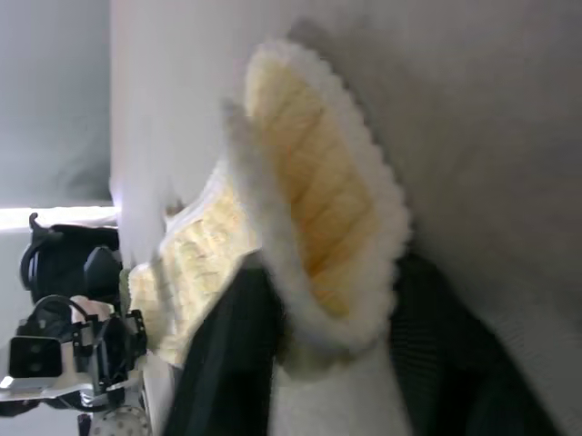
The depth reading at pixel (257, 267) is 7.3 cm.
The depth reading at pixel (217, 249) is 18.1 cm.
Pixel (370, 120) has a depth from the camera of 10.1 cm.
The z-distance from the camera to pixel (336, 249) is 8.9 cm.
